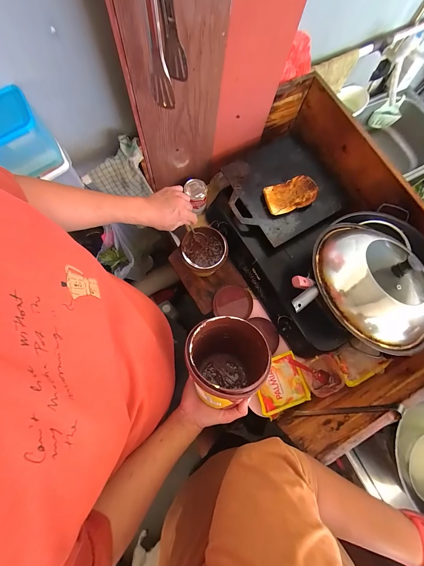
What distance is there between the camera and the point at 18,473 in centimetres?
16.2

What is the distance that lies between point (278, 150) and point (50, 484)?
2.763 feet

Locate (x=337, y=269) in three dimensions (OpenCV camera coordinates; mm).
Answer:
(293, -32, 549)

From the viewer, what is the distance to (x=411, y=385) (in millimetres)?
502

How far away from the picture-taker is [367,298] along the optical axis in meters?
0.542

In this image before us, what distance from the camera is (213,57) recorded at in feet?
1.665

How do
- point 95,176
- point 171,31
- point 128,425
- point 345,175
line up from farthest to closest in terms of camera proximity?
point 345,175
point 95,176
point 171,31
point 128,425

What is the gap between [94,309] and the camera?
28.5cm

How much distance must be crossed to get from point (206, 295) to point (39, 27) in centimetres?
68.7

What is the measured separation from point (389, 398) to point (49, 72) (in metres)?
1.021

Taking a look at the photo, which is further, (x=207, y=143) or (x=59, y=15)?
(x=207, y=143)

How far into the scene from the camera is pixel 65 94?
553 mm

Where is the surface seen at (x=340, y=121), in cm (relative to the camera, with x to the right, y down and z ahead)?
(36.1, -45.4, 66.2)

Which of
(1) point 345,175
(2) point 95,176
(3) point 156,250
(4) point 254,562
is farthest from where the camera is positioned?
(3) point 156,250

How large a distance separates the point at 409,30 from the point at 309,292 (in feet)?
3.299

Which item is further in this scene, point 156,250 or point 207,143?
point 156,250

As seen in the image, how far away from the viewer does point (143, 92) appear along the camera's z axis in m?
0.474

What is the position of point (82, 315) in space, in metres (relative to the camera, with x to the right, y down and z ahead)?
(-0.147, 0.036, 0.266)

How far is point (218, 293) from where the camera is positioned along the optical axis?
0.745 meters

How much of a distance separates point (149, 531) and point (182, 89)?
5.941ft

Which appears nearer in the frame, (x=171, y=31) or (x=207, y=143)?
(x=171, y=31)

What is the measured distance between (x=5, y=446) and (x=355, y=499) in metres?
0.461

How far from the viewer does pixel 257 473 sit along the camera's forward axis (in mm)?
325
